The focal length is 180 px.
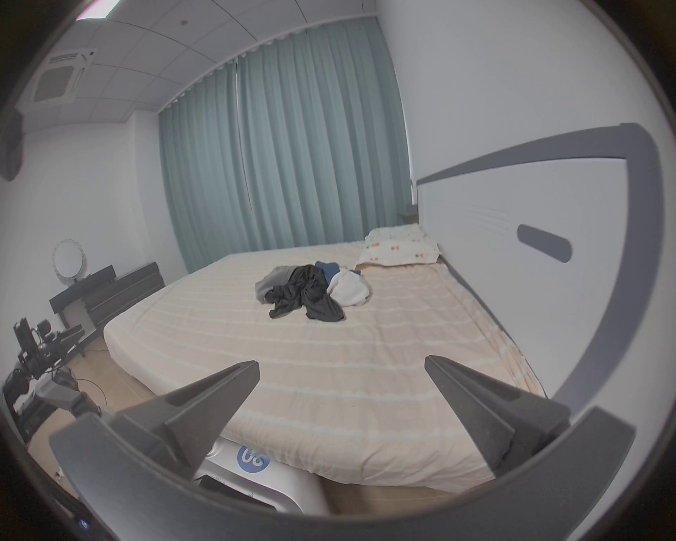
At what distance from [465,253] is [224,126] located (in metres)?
2.591

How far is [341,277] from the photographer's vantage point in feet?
2.166

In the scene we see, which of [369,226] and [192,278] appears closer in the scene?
[192,278]

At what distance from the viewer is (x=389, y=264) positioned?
2.915ft

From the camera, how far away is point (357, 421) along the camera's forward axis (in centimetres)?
27.1

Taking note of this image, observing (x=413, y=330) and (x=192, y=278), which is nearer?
(x=413, y=330)

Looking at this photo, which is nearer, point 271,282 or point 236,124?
point 271,282

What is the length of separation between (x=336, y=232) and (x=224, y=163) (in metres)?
1.575

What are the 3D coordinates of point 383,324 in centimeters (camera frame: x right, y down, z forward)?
(13.7, 15.6, 51.7)

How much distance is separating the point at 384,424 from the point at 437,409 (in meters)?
0.101

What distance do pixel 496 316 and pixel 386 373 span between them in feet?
1.123

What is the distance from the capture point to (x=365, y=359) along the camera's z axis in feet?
1.342

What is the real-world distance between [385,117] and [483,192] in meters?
1.532

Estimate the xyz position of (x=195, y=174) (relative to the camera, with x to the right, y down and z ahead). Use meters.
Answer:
(-1.862, -1.258, 1.836)

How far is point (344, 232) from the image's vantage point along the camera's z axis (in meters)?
1.844

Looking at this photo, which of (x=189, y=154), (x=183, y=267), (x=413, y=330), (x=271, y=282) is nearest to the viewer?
(x=413, y=330)

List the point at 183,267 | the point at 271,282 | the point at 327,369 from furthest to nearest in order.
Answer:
the point at 183,267 → the point at 271,282 → the point at 327,369

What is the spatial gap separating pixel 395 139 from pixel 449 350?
179.5 cm

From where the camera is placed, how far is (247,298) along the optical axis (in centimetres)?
79.7

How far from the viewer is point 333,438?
0.248m

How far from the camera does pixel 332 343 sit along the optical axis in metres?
0.474

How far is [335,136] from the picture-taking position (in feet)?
4.900

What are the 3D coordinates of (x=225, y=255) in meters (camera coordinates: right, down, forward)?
(-1.494, -0.211, 2.201)
